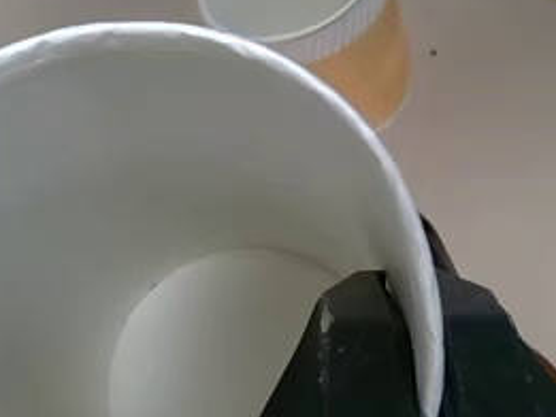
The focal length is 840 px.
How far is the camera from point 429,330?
70 mm

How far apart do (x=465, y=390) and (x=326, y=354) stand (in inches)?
0.46

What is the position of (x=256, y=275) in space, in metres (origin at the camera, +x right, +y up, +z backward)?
(-0.003, -0.011, -0.136)

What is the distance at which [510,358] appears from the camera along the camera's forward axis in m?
0.068

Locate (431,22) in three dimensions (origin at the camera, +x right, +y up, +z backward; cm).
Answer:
(6.7, 8.1, -36.6)

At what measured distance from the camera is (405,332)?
7.3 cm

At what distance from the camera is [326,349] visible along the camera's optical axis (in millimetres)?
71

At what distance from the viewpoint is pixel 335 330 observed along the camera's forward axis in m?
0.072

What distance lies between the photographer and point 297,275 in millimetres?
134

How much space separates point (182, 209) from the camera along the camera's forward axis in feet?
0.401

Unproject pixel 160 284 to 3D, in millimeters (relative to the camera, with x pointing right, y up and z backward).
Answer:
(-19, -13, -140)

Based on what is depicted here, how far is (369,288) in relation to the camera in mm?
78

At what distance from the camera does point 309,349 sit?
0.071 m
